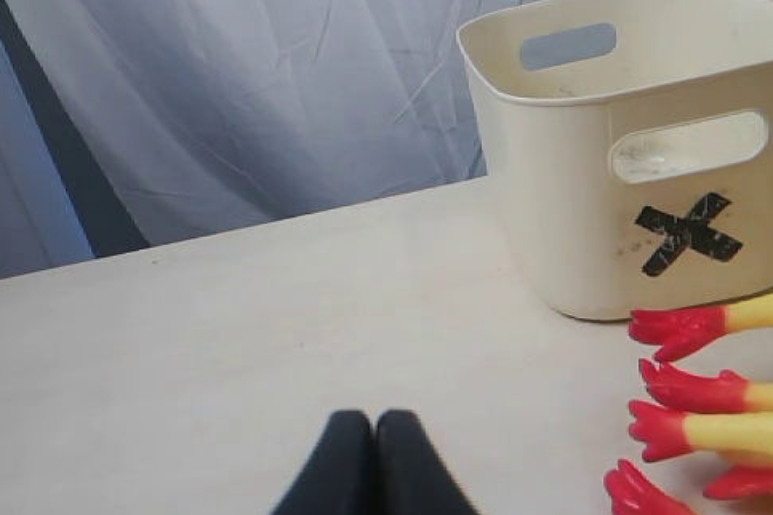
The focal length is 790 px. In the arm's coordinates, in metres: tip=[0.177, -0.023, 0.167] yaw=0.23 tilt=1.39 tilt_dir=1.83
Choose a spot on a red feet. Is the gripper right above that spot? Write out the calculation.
Red feet: at (680, 331)
Where the gripper would land: below the picture
Error right in the picture: about 0.108 m
Error up in the picture: about 0.176 m
Picture right, in the arm's axes = (cos(yaw), sin(yaw)) = (cos(0.23), sin(0.23)) = (0.974, 0.228)
Picture up, in the arm's axes = (-sin(yaw), cos(yaw)) = (-0.228, 0.974)
Move = error right * picture right + error up * picture up = 0.108 * (0.974, 0.228) + 0.176 * (-0.228, 0.974) = (0.065, 0.196) m
Goal = tip + move = (0.177, -0.023) + (0.065, 0.196) = (0.242, 0.173) m
Distance to move = sqrt(0.065^2 + 0.196^2) = 0.206 m
Lined up (within 0.02 m)? 0.206 >= 0.02, so no
